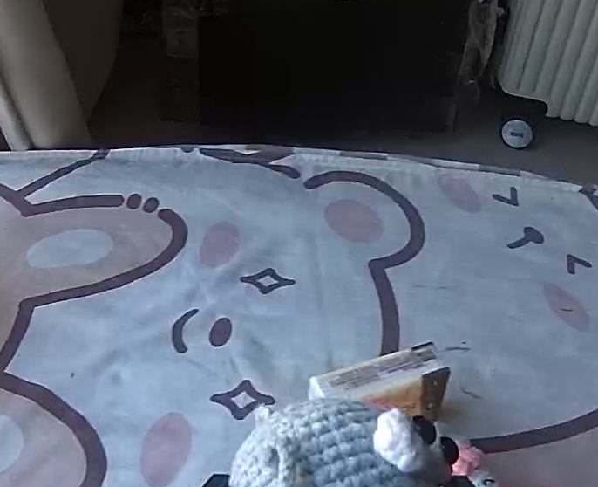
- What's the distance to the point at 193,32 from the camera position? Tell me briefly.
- Close to 31.8 inches.
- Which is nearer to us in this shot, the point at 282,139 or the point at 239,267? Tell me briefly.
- The point at 239,267 is closer.
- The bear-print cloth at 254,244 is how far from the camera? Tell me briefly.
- About 19.2 inches from the camera.
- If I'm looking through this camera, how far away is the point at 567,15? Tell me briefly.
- It's roughly 32.4 inches from the lens.
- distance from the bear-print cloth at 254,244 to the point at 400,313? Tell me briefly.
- That's roughly 4.8 inches.
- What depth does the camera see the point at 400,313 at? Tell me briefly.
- Approximately 17.6 inches.
